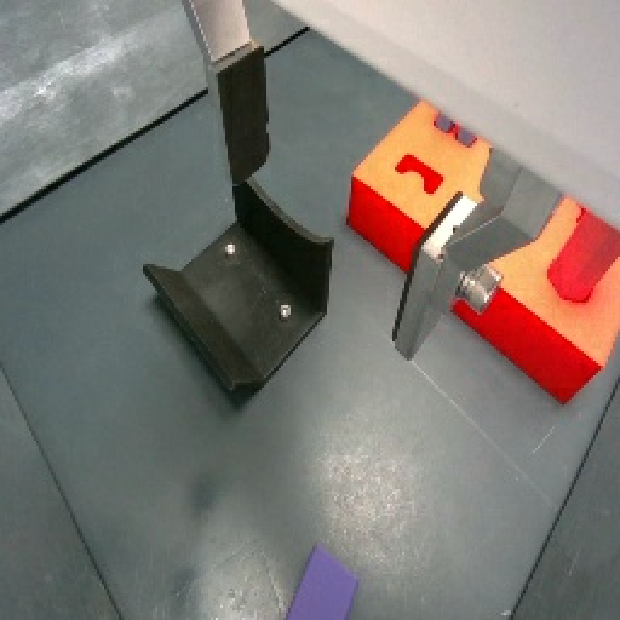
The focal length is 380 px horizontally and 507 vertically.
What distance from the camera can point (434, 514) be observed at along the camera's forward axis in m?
0.270

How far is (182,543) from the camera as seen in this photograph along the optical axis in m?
0.259

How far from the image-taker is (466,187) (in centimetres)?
34.7

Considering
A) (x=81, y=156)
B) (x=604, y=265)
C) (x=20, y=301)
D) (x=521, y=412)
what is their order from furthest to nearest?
1. (x=81, y=156)
2. (x=20, y=301)
3. (x=521, y=412)
4. (x=604, y=265)

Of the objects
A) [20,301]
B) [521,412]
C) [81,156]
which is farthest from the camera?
[81,156]

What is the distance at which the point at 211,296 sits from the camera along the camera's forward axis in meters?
0.341

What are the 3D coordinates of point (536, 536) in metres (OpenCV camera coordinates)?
(0.165, 0.120, 0.264)

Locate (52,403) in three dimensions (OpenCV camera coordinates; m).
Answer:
(-0.203, 0.057, 0.302)

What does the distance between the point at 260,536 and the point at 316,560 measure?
0.045 meters

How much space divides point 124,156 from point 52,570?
0.330 meters

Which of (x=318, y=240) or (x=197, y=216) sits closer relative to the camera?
(x=318, y=240)

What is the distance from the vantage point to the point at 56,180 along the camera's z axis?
0.404m

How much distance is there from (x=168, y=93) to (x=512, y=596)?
0.503 meters

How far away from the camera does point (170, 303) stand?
30.2cm

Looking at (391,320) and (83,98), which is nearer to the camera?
(391,320)

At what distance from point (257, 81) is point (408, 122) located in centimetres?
27.3

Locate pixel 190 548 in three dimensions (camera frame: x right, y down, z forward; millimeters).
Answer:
(-78, 123, 258)

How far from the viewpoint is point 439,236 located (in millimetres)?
110

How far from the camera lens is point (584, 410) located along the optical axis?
1.004ft

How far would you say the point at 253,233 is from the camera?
36.7 cm

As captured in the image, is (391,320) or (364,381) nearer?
(364,381)

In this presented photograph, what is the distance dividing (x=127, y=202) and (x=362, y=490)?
1.057ft

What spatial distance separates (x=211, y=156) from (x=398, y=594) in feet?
1.225
